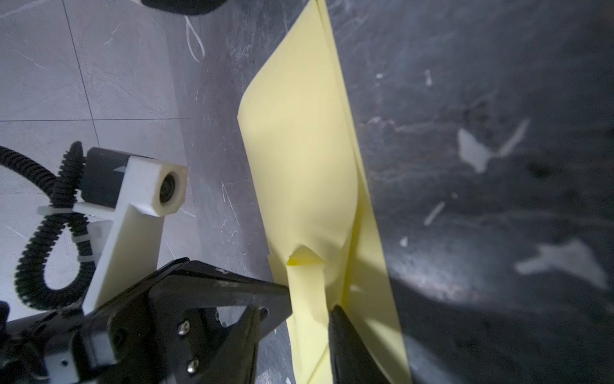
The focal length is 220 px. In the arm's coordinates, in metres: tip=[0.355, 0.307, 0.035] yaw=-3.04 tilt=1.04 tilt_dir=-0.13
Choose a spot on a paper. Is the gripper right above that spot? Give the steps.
Paper: pixel (295, 117)
Going straight down, the gripper lands at: (323, 299)
Gap right in the image: about -0.025 m
Gap up in the image: about 0.079 m
Image right, in the arm's axes = (cos(yaw), sin(yaw)) = (cos(-3.04), sin(-3.04)) = (-0.995, -0.101)
Image up, in the arm's axes = (-sin(yaw), cos(yaw)) = (0.101, -0.995)
Move = gap right * image right + gap up * image up = -0.025 * (-0.995, -0.101) + 0.079 * (0.101, -0.995) = (0.033, -0.076) m
Target = tip + move = (0.355, 0.307) + (0.033, -0.076) = (0.388, 0.231) m
Distance to move = sqrt(0.033^2 + (-0.076)^2) = 0.083 m
Lined up (within 0.02 m)? 0.083 >= 0.02, so no
